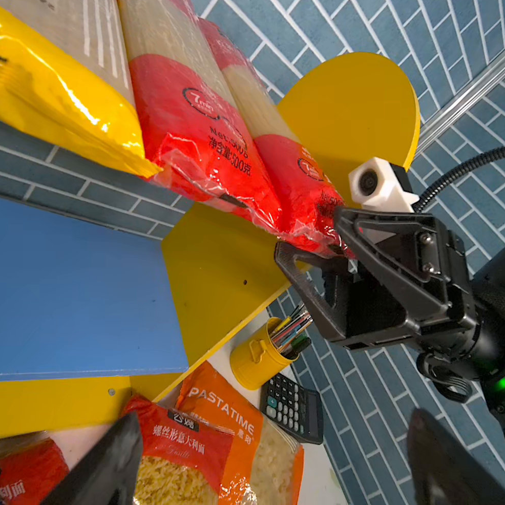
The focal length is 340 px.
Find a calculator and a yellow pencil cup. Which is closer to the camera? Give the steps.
Calculator: at (293, 405), depth ≈ 73.5 cm
Yellow pencil cup: at (259, 362), depth ≈ 66.6 cm
Comparison: 66.6 < 73.5
Closer: yellow pencil cup
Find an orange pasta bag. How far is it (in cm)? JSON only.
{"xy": [262, 471], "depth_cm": 56.2}
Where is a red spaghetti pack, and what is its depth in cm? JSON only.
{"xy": [198, 141], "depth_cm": 15.2}
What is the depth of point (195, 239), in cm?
50.0
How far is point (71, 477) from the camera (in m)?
0.070
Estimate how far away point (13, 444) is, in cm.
38.6
